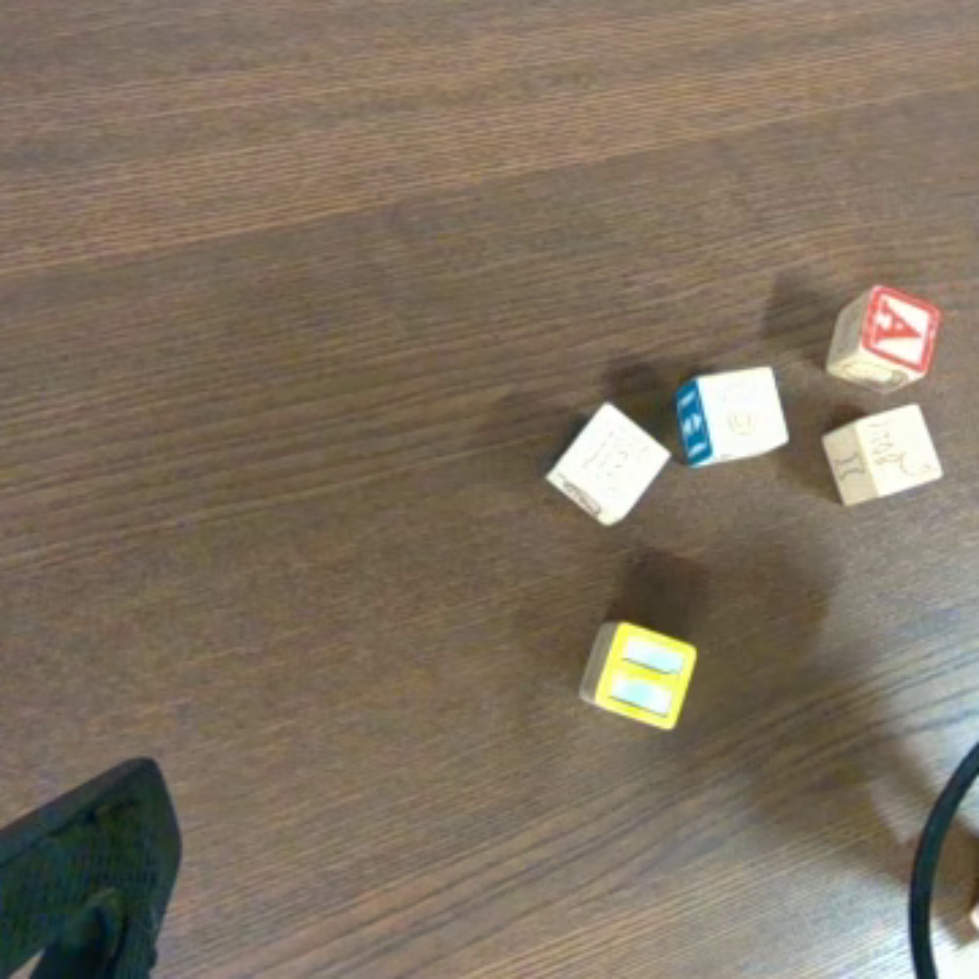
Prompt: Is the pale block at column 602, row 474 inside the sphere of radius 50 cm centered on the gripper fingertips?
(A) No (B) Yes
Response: (B)

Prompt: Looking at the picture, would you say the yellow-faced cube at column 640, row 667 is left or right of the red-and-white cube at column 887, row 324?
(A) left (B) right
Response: (A)

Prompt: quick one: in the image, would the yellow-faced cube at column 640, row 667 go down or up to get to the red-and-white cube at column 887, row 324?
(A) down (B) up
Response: (B)

